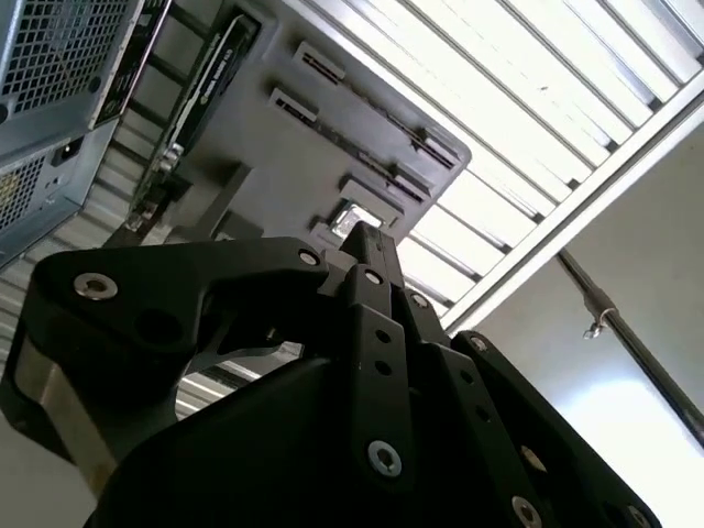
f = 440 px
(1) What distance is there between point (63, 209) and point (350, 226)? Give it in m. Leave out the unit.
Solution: 0.239
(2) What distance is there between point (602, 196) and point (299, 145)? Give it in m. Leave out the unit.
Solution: 0.263
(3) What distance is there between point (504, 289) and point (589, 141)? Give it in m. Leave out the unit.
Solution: 0.153
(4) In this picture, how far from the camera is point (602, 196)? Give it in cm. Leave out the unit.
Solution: 37.5
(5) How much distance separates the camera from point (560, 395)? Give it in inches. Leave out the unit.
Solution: 65.4
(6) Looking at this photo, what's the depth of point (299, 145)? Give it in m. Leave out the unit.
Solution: 0.347
